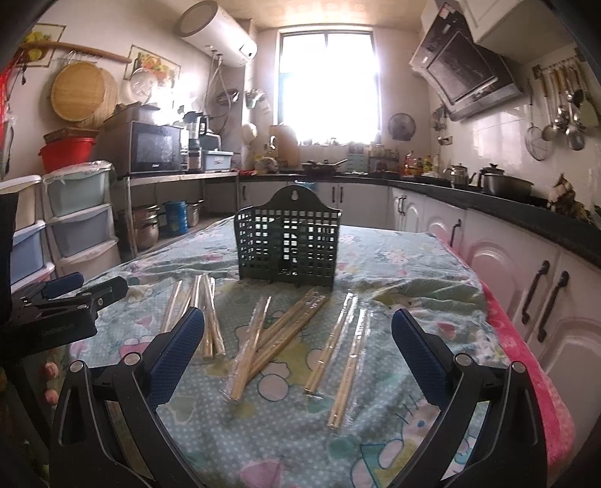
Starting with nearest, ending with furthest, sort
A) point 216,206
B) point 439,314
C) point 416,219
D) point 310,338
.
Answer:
point 310,338 → point 439,314 → point 416,219 → point 216,206

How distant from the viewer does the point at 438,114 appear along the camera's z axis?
5.275 feet

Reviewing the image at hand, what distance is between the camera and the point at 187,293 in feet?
1.13

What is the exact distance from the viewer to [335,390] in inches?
7.06

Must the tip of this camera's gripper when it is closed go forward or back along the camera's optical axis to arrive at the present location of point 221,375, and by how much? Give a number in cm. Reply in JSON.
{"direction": "forward", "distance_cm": 6.5}

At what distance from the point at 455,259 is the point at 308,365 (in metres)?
0.49

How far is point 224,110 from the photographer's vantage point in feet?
6.15

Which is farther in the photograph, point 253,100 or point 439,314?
point 253,100

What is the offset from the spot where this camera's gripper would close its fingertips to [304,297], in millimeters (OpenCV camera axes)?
(8, 39, 211)

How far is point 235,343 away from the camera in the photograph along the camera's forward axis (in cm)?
24.3

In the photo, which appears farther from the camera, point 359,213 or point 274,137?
point 274,137

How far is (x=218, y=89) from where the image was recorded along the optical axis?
1.75 m

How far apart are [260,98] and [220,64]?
2.175 feet

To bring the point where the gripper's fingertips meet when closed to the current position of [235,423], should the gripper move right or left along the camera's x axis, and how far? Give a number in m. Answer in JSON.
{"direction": "left", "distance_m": 0.052}

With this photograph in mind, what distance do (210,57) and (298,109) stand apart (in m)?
1.14

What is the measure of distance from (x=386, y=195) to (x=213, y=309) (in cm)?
170.0

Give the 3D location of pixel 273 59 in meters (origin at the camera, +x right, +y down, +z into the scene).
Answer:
(-0.285, -2.153, 1.977)

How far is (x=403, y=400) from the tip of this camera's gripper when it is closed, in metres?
0.14

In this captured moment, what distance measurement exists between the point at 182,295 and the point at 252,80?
2.53m

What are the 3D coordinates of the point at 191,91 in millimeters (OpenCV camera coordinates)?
(-929, -1343, 1497)

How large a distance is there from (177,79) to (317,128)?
4.993 ft

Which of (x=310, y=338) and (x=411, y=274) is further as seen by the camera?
(x=411, y=274)

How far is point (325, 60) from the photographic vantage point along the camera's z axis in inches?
78.27

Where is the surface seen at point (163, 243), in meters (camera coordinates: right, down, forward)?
(-0.714, -0.022, 1.077)

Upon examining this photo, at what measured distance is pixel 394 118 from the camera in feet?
6.34

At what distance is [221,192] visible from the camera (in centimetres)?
193.9

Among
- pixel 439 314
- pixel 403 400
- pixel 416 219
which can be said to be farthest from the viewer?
pixel 416 219
